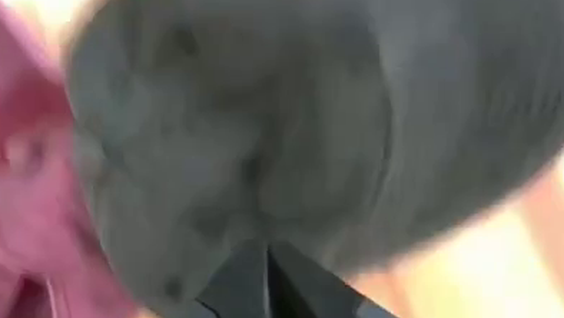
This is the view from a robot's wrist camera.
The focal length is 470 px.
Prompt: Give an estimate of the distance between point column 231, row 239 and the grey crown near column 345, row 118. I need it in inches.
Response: Roughly 2.4 inches.

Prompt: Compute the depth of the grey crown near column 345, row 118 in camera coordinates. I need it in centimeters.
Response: 17.2 centimeters, roughly.

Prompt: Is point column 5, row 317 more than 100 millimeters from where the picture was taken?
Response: yes

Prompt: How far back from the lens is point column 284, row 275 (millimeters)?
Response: The camera is 86 millimeters from point column 284, row 275.

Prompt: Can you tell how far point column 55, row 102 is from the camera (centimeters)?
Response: The camera is 26.3 centimeters from point column 55, row 102.

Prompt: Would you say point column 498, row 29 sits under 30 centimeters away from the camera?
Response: yes

